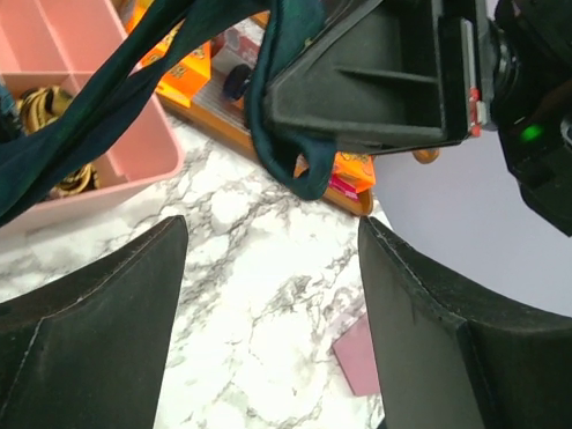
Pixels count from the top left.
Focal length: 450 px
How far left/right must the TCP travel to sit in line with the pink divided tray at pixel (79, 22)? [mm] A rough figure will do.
Estimate: 203 millimetres to the left.
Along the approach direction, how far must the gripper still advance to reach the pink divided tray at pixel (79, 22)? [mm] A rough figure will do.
320 millimetres from the fingertips.
